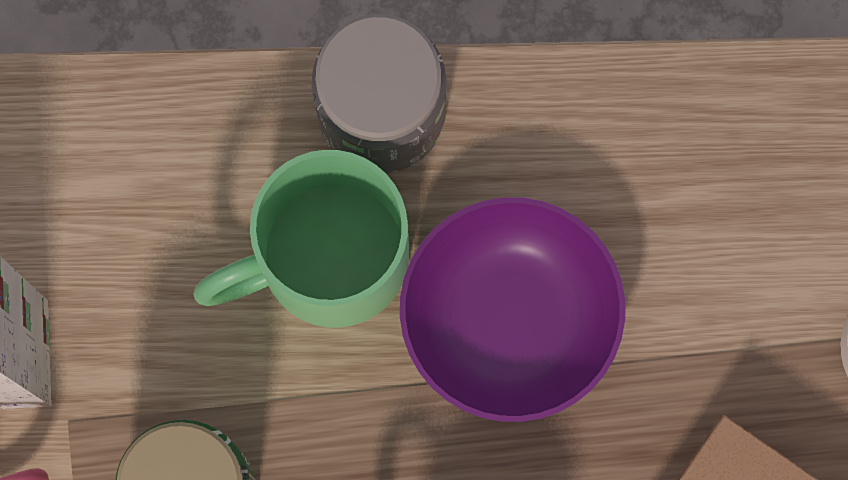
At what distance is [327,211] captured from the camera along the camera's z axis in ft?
5.363

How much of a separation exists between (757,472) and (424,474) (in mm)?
174

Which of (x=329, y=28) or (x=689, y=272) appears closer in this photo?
(x=689, y=272)

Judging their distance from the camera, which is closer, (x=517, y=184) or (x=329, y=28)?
(x=517, y=184)

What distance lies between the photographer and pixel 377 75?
5.057 ft

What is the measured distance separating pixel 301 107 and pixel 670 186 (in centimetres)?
19.9

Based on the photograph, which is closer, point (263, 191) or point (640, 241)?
point (263, 191)

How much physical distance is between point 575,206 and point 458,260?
70mm

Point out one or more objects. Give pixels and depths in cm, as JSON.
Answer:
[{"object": "jar", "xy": [380, 91], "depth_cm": 154.0}]

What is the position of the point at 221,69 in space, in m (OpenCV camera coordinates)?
(-0.107, -0.090, 1.649)

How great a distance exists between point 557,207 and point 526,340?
7.4 cm

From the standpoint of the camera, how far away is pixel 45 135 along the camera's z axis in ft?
5.395

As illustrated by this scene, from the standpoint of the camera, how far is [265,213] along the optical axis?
157.7cm

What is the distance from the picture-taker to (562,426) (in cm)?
162.2

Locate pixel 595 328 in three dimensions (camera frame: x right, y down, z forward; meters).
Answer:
(0.089, 0.046, 1.614)

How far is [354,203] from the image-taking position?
163.5cm

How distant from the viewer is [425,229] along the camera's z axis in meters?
1.637

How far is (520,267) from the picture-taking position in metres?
1.629
